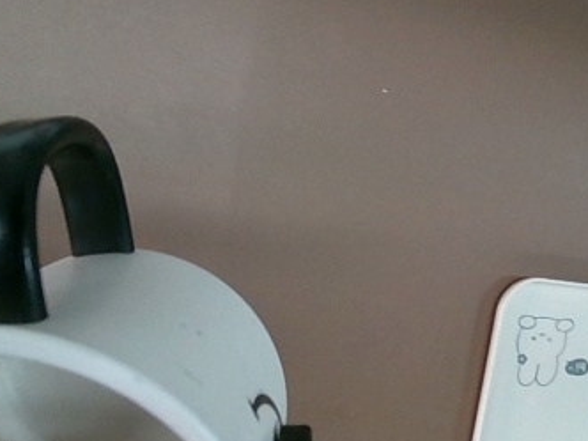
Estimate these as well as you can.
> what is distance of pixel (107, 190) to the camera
15.2 cm
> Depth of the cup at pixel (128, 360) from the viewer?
11.0 cm
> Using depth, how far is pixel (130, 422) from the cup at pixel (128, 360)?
10.1 cm
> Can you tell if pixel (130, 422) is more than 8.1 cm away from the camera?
yep
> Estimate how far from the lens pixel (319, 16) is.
49.8 cm
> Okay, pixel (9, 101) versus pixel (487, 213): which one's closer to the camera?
pixel (9, 101)
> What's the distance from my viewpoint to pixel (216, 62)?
48.0 cm
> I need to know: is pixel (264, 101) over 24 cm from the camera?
yep
